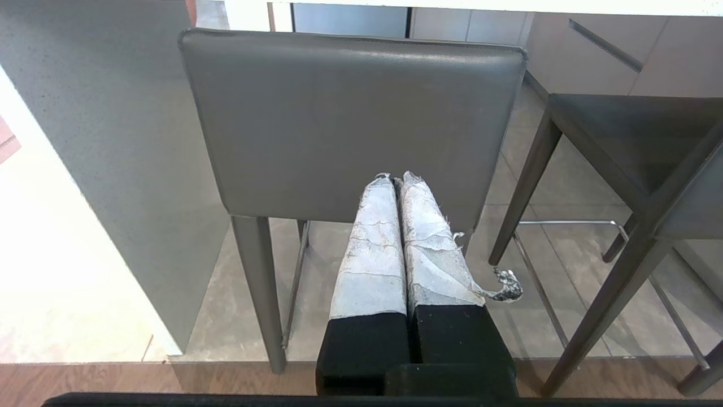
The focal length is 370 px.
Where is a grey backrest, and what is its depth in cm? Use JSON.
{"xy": [330, 111], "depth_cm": 40.5}
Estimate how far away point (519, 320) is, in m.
1.003
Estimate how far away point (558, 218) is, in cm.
130.2
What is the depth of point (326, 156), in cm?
44.7
